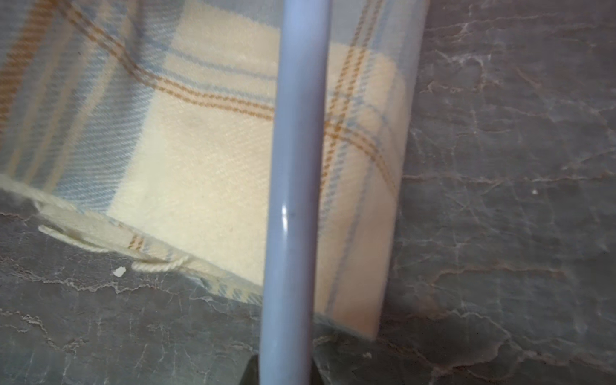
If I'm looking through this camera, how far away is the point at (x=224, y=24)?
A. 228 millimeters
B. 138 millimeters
B.
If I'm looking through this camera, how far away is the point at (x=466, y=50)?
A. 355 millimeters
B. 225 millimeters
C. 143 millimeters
B.
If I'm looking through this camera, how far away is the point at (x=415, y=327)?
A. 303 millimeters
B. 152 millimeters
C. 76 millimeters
B.
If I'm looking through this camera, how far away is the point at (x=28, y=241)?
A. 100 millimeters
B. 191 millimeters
B.
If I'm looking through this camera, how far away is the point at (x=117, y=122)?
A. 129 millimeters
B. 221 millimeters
A.
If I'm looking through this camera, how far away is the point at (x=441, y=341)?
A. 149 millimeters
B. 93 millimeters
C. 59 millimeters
A.
